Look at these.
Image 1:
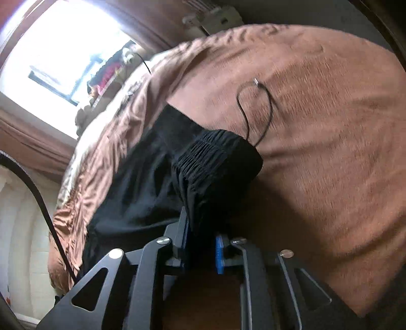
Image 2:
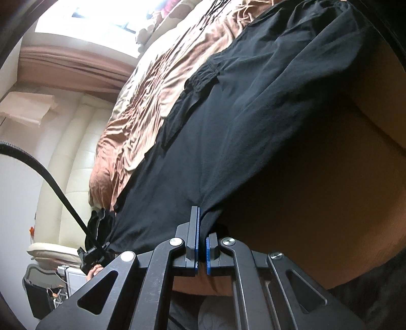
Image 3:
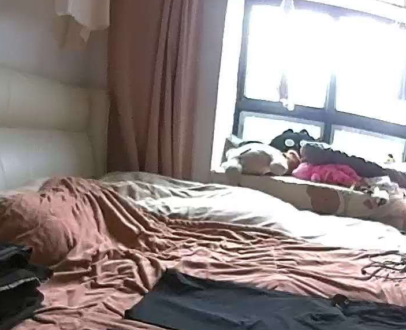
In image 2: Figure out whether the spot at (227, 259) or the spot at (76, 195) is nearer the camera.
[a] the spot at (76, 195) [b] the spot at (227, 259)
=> b
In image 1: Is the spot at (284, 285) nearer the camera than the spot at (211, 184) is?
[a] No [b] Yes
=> b
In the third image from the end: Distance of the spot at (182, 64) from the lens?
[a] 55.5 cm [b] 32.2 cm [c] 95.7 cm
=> b
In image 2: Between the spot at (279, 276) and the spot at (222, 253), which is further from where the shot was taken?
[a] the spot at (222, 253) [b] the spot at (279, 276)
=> a
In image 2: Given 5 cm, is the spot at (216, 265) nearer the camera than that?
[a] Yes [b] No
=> b
